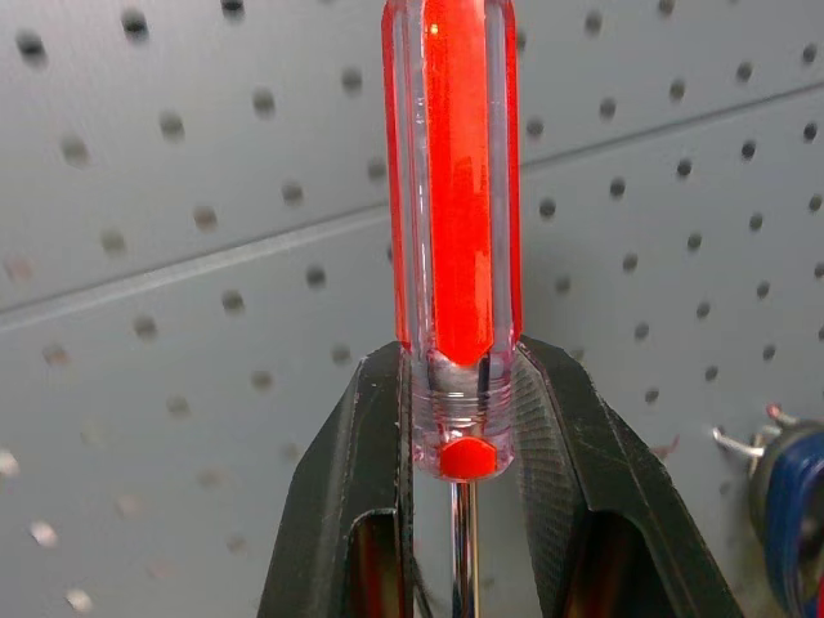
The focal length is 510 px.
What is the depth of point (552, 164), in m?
0.157
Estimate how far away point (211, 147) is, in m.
0.138
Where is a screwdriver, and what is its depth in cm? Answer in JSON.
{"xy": [451, 54], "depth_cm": 8.2}
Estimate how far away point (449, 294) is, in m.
0.088
